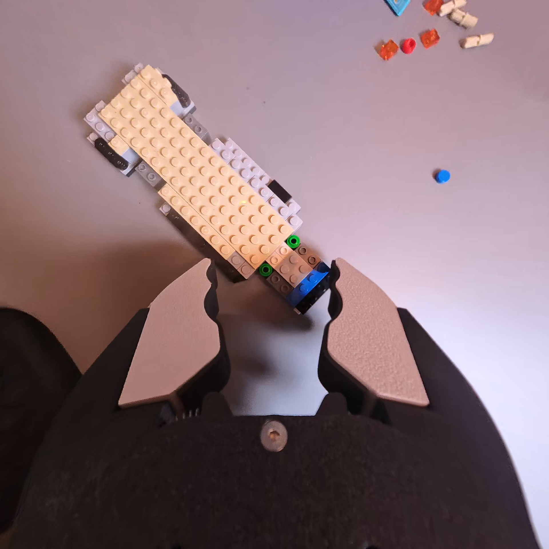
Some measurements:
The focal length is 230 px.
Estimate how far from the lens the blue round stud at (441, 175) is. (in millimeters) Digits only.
149
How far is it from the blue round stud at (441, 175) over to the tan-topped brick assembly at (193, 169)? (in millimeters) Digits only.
157
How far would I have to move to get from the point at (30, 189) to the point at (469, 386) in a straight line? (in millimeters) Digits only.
250
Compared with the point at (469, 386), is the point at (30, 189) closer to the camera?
No
